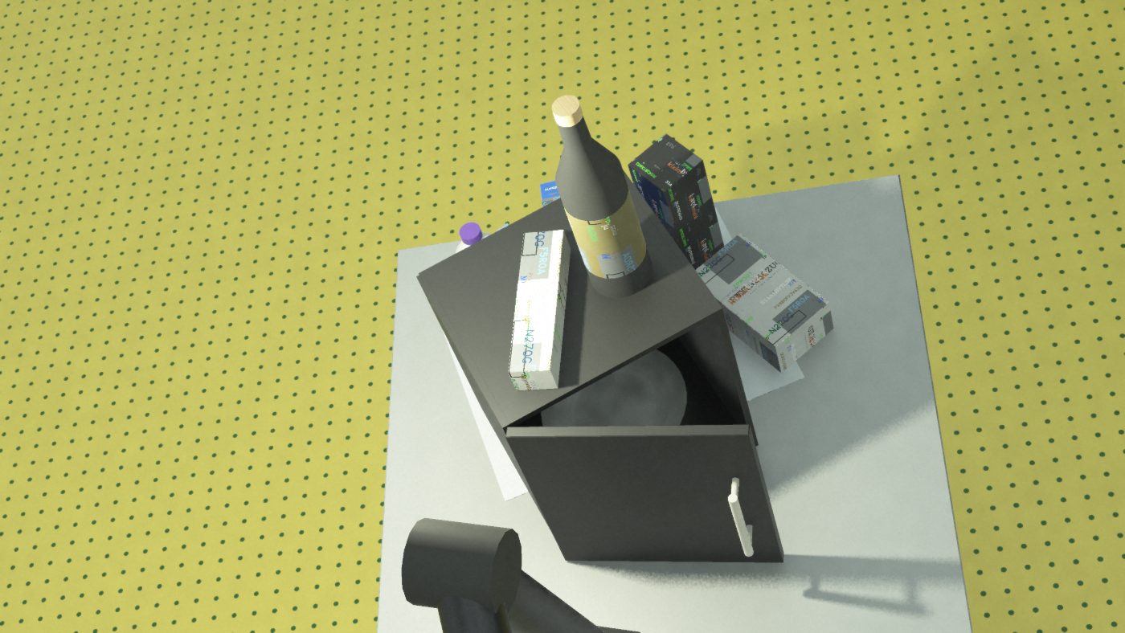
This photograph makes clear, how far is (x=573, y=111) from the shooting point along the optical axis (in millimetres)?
1843

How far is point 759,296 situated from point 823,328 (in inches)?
3.77

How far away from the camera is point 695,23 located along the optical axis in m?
3.621

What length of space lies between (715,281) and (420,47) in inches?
62.44

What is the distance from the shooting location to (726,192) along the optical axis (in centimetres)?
334.8

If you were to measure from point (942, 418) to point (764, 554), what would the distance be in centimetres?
90.7

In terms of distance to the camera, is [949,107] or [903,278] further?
[949,107]

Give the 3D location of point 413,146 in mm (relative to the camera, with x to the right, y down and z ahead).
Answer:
(-307, -350, 3602)

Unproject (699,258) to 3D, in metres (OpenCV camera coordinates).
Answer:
(0.191, -0.081, 2.436)

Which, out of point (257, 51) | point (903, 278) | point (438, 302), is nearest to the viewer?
point (438, 302)

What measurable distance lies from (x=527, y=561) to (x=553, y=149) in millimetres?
1415

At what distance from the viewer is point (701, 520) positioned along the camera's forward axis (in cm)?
210.2

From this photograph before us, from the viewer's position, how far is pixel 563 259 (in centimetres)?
208.4

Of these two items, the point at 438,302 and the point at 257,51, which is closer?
the point at 438,302

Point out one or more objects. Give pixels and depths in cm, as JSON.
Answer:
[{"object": "box", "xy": [679, 197], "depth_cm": 232.1}]

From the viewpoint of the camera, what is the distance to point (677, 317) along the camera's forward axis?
2033 millimetres

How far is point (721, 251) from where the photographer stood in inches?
93.96

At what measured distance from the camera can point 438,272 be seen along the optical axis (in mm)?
2152
